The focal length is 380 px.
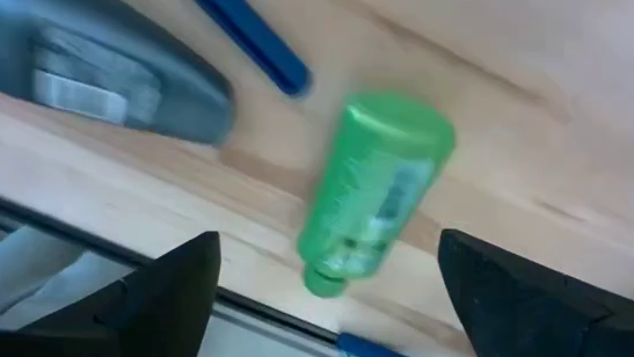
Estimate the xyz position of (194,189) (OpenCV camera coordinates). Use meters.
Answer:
(-0.061, 0.005, 0.184)

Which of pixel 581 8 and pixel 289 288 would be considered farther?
pixel 289 288

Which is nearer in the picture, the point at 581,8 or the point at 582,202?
the point at 581,8

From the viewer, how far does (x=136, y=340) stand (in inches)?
2.38

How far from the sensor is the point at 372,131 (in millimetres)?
122

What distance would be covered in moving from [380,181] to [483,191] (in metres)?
0.052

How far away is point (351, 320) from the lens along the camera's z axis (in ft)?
0.763

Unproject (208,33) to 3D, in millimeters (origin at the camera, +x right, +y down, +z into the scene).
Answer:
(-38, -51, 132)

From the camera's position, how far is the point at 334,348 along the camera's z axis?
0.838 feet

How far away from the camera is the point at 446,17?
0.117 meters

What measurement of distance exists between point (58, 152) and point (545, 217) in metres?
0.228

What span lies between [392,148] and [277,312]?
16.1 centimetres

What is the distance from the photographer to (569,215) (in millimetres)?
155

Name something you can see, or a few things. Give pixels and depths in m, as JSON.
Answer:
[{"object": "green bottle", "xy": [374, 187], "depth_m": 0.134}]

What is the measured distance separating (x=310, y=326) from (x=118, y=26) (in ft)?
0.667

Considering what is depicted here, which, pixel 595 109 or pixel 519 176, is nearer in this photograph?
pixel 595 109

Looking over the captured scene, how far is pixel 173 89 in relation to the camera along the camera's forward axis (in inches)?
5.00

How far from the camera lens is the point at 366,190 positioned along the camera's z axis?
0.445ft
